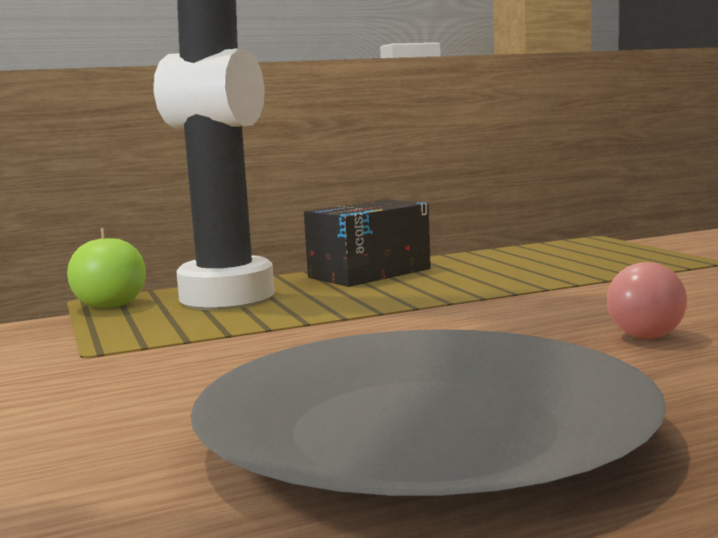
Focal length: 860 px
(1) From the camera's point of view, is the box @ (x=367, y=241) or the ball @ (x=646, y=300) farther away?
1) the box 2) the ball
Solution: 1
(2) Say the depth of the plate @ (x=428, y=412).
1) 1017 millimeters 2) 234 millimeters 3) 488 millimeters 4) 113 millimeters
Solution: 3
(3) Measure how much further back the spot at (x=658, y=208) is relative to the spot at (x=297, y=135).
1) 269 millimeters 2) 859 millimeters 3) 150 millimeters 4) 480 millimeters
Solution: 1
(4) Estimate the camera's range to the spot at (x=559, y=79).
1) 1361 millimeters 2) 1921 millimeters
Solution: 1
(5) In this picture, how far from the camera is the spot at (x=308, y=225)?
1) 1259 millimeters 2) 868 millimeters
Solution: 2
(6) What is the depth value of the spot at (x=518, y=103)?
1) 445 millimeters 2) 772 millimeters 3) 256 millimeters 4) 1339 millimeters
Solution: 4
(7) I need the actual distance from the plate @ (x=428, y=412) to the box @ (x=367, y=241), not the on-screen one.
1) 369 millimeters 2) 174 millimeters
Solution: 1
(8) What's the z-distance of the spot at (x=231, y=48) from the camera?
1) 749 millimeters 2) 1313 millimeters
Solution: 1
